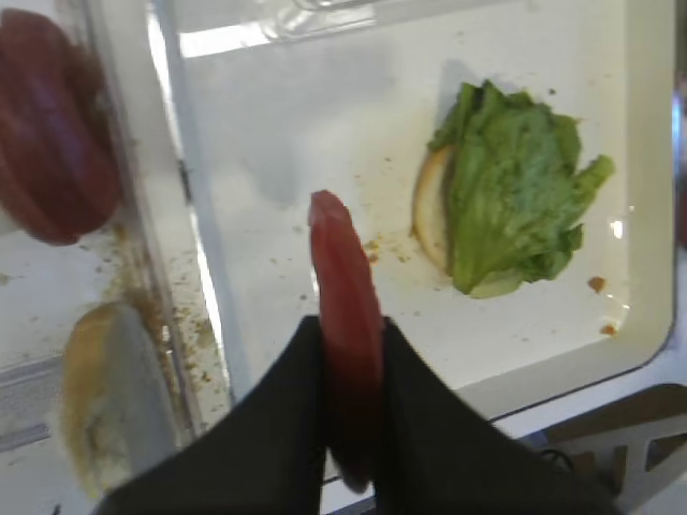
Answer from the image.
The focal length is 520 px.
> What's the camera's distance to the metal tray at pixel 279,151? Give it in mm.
248
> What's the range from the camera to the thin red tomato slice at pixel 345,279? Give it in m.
0.100
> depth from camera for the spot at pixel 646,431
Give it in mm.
522
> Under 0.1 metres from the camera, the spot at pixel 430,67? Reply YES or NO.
NO
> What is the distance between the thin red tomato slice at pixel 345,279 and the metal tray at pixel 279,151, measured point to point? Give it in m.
0.158
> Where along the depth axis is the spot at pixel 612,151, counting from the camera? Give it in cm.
30.2
